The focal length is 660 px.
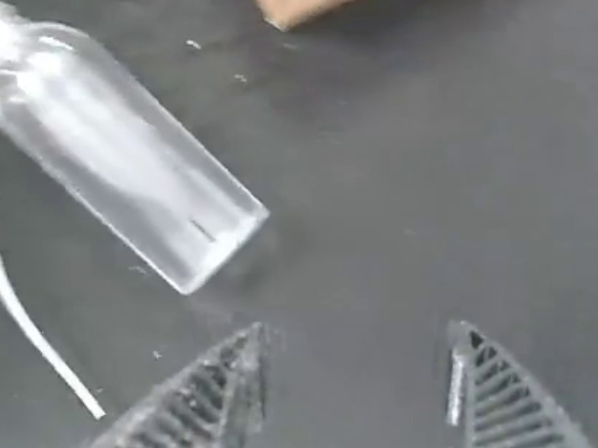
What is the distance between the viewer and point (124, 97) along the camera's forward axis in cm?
23.9

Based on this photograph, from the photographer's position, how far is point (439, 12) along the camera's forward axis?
10.43 inches

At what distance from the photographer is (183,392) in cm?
10.8

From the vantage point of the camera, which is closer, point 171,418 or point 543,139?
point 171,418

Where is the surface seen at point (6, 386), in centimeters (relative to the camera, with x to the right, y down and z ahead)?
(-10.5, 5.9, 24.2)

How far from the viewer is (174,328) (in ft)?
0.817

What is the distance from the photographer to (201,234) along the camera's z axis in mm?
245

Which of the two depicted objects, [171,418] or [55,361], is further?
[55,361]

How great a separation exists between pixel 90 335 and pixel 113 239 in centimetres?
3.6

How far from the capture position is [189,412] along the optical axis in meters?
0.104

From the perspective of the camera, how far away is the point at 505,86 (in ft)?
0.881

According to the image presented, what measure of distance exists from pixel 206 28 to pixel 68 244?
9.4cm

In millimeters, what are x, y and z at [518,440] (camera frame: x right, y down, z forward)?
(32, 32, 94)

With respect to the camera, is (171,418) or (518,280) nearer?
(171,418)

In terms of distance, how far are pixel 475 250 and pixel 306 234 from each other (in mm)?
70

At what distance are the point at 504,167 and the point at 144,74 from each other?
145mm

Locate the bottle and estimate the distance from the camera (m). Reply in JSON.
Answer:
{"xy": [113, 139], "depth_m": 0.235}

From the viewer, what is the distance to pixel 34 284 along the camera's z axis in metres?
0.243
